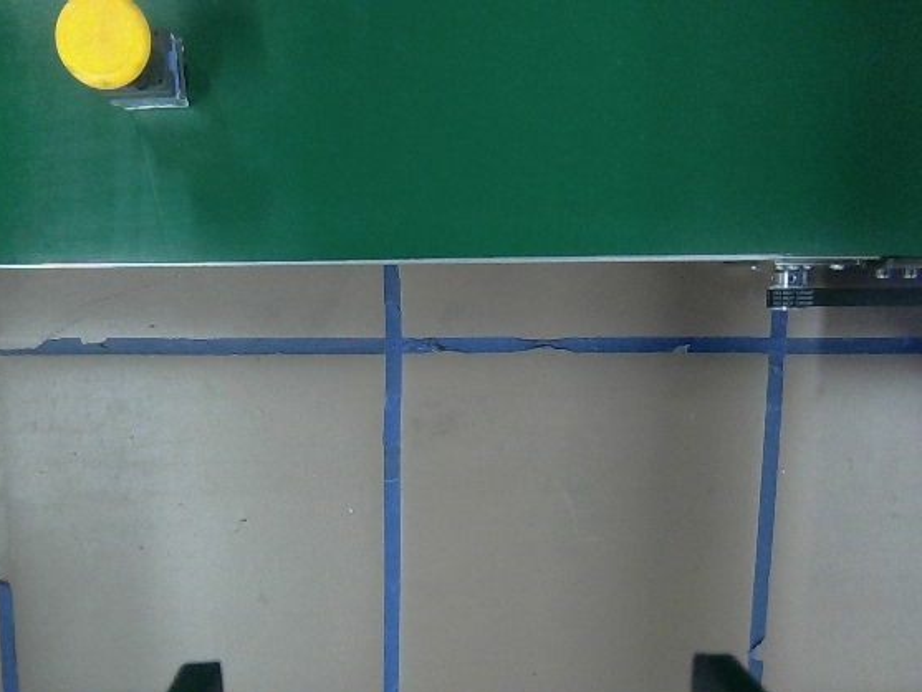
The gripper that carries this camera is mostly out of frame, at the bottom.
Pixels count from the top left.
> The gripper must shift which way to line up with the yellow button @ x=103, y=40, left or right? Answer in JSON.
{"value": "left"}
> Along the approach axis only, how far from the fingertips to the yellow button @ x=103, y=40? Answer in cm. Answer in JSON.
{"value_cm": 18.4}
